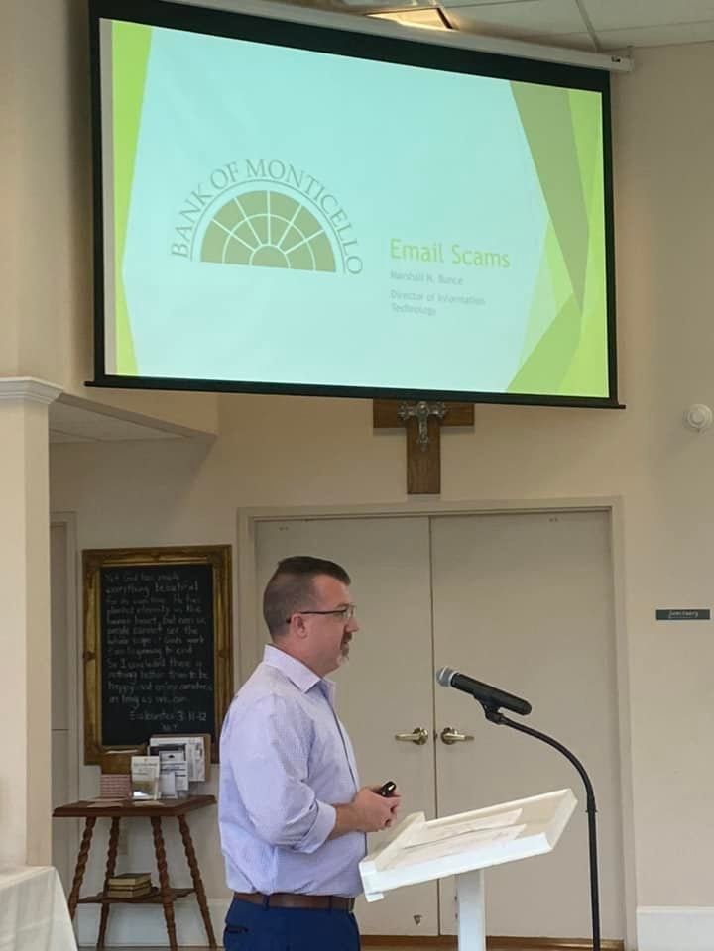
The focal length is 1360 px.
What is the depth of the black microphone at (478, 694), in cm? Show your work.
Opposite edges: (436, 674), (529, 714)
Physical span across the view ≈ 22.7 cm
Span in the image = √((529 - 436)² + (714 - 674)²) = 101 px
Depth = focal length × physical span / span in the image = 1360 × 22.7 / 101 = 305.7 cm
